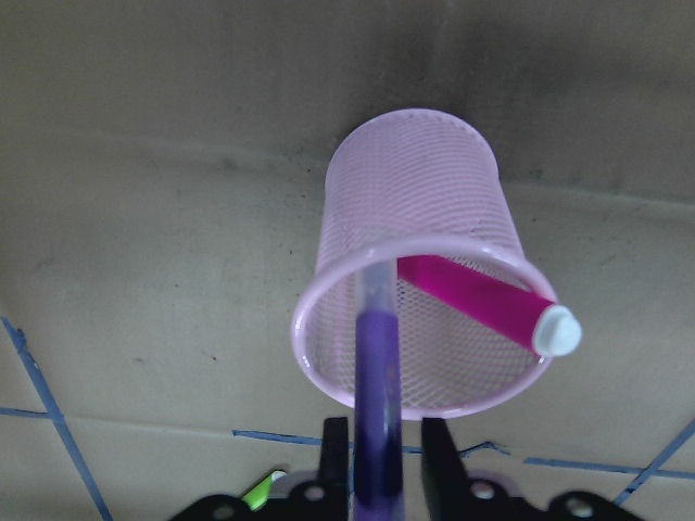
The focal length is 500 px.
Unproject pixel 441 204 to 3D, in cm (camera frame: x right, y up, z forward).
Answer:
(2.8, 1.8, 15.8)

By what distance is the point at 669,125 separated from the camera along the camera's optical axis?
215 mm

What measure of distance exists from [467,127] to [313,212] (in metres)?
0.085

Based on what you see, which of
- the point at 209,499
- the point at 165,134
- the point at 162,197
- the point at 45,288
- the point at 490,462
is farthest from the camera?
the point at 490,462

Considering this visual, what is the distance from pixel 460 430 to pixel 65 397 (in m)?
0.296

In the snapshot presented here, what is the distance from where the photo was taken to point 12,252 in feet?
0.918

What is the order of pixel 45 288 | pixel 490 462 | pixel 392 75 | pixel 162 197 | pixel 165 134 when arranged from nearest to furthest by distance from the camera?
pixel 392 75, pixel 165 134, pixel 162 197, pixel 45 288, pixel 490 462

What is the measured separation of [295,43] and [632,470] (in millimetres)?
413

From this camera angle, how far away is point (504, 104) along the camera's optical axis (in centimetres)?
21.2

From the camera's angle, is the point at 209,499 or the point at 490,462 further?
the point at 490,462

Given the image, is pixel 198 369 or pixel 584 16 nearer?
pixel 584 16

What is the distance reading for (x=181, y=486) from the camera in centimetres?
45.9

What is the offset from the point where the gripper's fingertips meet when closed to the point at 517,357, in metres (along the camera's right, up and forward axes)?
(0.049, 0.023, 0.024)

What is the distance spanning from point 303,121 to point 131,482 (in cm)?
39.6

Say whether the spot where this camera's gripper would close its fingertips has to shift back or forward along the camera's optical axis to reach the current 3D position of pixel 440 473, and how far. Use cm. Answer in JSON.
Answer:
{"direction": "back", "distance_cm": 3.3}

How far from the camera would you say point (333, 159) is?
227mm

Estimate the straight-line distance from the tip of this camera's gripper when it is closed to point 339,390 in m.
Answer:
0.036

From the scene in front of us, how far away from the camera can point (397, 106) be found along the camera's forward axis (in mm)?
215

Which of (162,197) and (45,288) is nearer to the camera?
(162,197)

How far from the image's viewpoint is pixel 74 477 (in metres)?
0.455

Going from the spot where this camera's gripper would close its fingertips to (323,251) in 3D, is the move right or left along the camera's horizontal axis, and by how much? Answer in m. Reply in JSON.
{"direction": "left", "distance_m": 0.022}

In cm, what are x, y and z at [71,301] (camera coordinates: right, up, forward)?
(-17.0, -2.5, 30.4)

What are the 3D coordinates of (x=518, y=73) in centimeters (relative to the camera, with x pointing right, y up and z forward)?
(6.8, 7.6, 20.4)

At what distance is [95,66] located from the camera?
210mm

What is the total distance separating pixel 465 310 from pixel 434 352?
0.047 m

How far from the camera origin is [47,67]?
21.1cm

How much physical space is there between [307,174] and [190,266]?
92 mm
